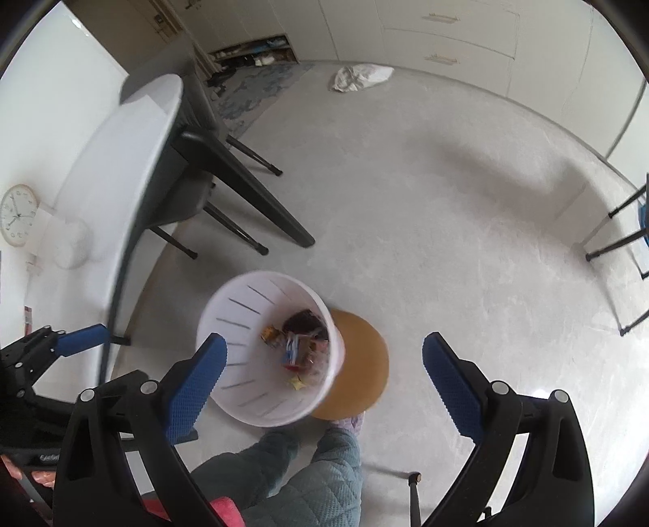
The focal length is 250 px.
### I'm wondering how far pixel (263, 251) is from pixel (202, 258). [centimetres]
36.2

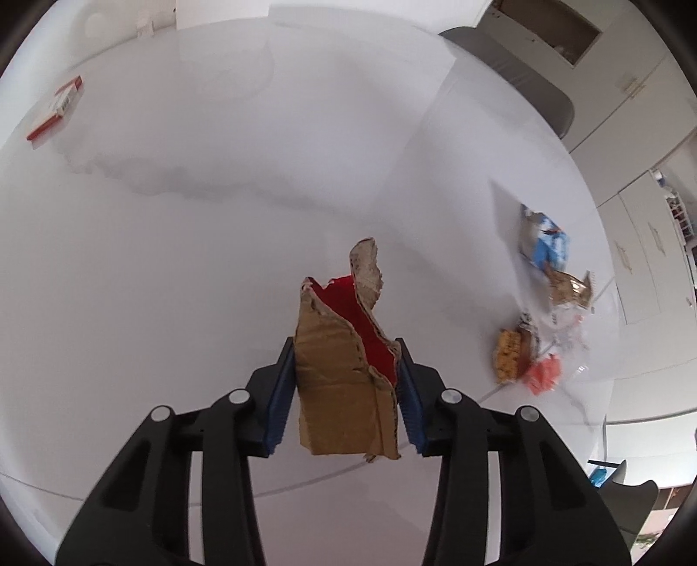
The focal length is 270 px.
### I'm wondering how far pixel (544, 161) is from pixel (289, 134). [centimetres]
41.9

